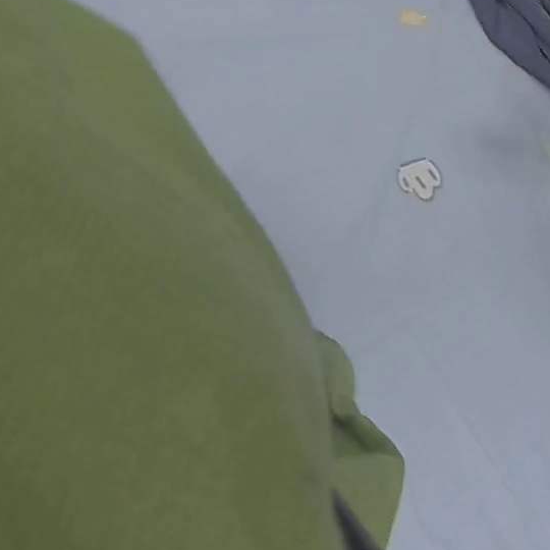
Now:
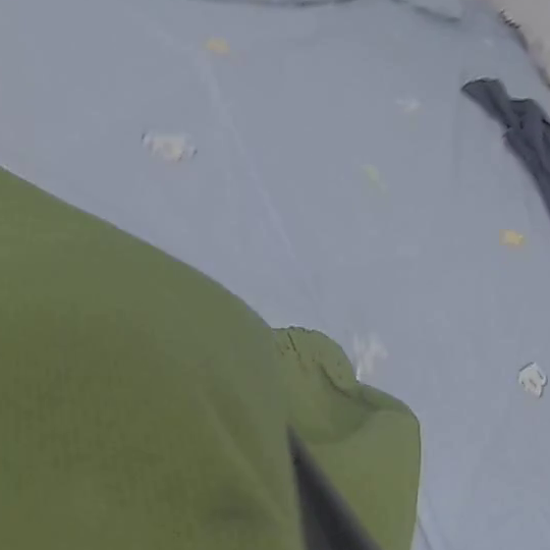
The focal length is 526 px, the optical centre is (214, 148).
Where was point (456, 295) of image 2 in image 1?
[319, 66]
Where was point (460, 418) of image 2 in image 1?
[302, 211]
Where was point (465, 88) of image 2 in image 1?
out of view
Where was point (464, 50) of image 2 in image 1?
out of view
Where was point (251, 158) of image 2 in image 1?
out of view
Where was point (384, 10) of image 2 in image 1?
out of view
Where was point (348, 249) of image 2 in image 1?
out of view
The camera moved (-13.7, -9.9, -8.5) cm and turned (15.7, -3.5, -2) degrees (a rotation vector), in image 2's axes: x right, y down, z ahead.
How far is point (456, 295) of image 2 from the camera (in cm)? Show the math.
Match in image 1: (319, 66)
Lens distortion: too large to triangulate
Estimated depth ≈ 49.9 cm
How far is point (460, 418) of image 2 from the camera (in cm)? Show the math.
Match in image 1: (302, 211)
Lens distortion: too large to triangulate
Estimated depth ≈ 39.7 cm
